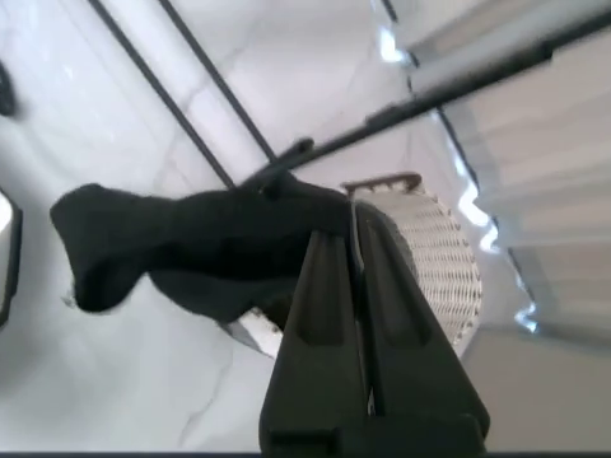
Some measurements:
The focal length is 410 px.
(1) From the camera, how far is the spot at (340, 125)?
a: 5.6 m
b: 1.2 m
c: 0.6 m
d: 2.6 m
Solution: b
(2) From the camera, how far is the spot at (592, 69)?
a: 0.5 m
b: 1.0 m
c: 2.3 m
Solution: b
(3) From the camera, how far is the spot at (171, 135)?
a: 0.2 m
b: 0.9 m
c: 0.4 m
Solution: b
